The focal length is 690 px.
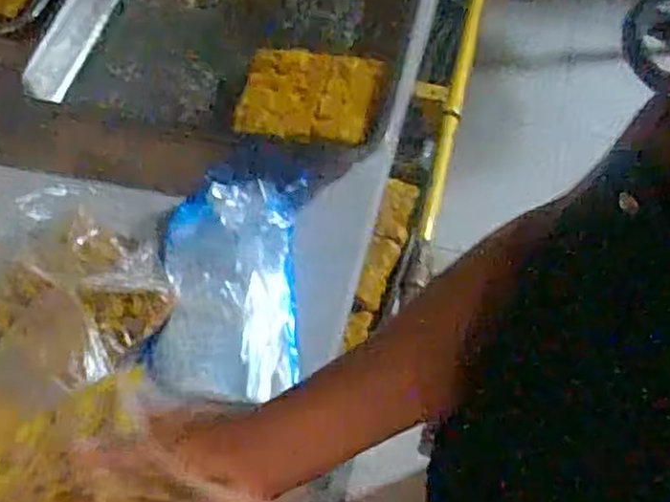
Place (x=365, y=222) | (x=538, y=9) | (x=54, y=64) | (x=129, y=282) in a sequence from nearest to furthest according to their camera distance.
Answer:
(x=129, y=282) < (x=365, y=222) < (x=54, y=64) < (x=538, y=9)

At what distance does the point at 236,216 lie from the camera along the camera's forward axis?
629 mm

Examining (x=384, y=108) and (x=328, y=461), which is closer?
(x=328, y=461)

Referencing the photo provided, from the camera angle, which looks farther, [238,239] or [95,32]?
[95,32]

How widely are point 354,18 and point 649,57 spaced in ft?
3.719

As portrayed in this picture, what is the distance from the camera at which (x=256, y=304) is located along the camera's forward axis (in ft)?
1.993

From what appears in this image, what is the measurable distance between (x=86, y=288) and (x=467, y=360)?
32.3 centimetres

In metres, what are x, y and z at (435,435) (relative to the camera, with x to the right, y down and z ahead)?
(0.063, 0.115, 0.434)

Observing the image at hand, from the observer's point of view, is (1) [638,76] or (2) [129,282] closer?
(2) [129,282]

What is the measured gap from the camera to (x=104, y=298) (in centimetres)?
58.8

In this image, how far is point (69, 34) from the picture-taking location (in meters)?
0.756

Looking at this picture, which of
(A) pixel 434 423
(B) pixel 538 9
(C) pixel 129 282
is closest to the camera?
(A) pixel 434 423

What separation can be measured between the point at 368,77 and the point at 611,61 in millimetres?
1266

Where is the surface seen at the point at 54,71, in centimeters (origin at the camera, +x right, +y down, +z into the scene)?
(-30.5, -19.6, 75.5)

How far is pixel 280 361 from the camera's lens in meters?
0.590

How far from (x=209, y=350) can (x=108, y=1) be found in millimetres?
449

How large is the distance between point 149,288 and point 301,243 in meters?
0.139

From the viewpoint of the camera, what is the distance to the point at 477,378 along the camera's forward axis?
444 mm

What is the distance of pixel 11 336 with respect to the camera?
1.879ft

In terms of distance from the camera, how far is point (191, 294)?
61.2 centimetres

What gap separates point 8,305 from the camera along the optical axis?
58.8 cm

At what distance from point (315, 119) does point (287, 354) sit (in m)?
0.240

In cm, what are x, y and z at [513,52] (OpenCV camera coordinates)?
(45.3, -50.5, 174.2)
